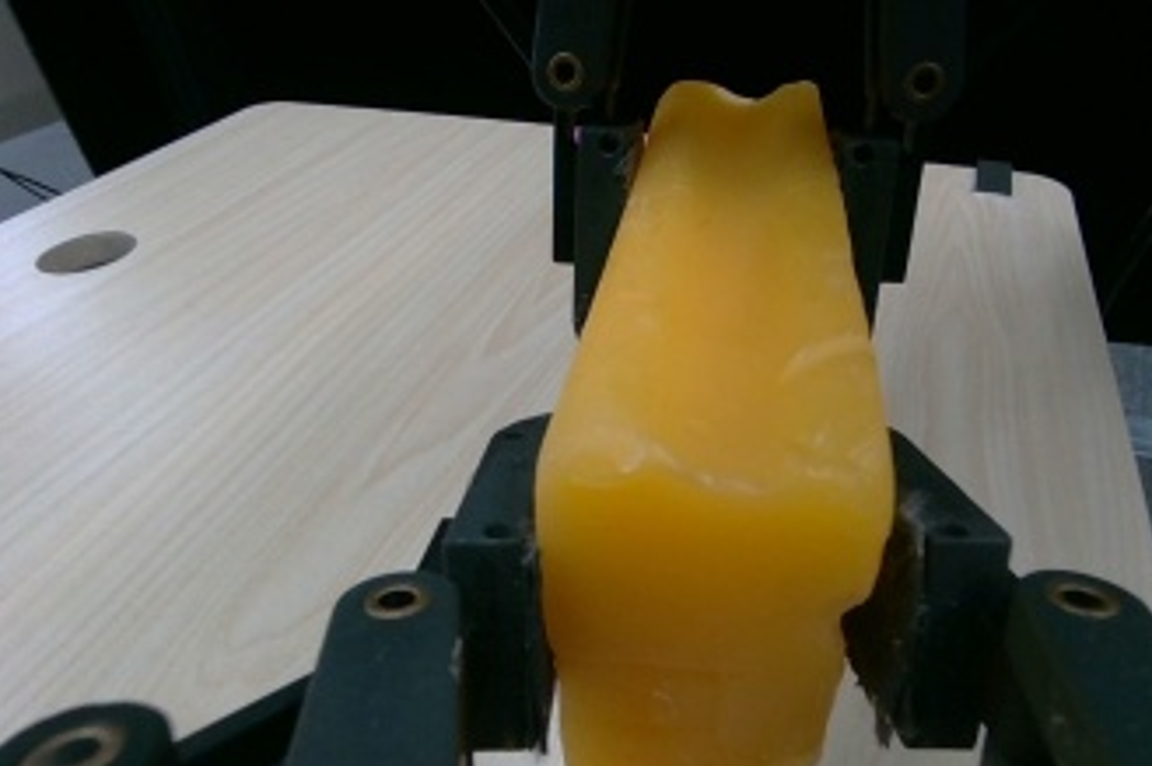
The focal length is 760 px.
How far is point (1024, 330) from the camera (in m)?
0.345
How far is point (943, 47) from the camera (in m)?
0.111
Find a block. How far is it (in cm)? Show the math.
Location: (712, 435)
Edge pixels: (540, 459), (891, 459)
Apparent size = 891 − 540 = 351 px
Physical size ≈ 3.2 cm
Depth = focal length × physical size / apparent size = 760 × 3.2 / 351 = 6.9 cm
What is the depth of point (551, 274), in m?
0.392
